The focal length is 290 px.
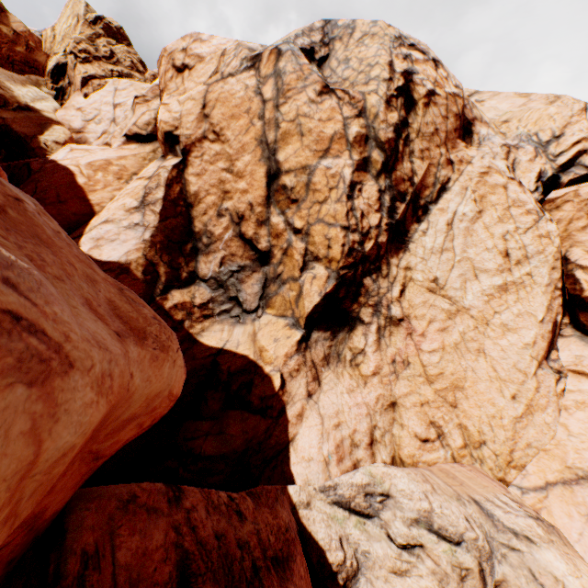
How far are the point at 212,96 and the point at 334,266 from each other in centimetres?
1189

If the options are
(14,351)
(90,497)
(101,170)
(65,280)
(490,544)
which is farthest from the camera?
(101,170)

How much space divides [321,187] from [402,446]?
13.4 meters

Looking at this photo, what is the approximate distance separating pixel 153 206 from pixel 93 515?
13.6 metres

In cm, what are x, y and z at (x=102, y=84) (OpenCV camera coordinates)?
(-2248, -2453, 3450)

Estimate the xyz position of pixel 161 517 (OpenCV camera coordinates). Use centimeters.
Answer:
(-333, 561, 738)

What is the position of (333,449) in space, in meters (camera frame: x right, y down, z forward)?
(1.75, 6.82, 12.88)

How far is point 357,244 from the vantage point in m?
14.9

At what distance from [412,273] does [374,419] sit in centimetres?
818

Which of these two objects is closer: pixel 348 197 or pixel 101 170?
pixel 348 197

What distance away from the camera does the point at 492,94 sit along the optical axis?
48.9 m

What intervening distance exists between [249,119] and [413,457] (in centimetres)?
1915

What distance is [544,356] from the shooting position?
16156 mm

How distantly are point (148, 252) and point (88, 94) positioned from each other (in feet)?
105

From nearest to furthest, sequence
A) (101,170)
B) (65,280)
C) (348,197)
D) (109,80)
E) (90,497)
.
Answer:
(65,280)
(90,497)
(348,197)
(101,170)
(109,80)

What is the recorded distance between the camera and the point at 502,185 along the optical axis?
17.6 meters

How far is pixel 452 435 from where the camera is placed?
14.4 metres

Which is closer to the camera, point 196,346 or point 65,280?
point 65,280

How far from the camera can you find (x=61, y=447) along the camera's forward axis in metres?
2.90

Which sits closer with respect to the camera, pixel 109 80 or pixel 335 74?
pixel 335 74

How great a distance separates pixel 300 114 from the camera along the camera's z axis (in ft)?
49.5

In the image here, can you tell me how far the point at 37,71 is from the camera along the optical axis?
4178 cm

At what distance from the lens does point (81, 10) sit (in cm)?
4397
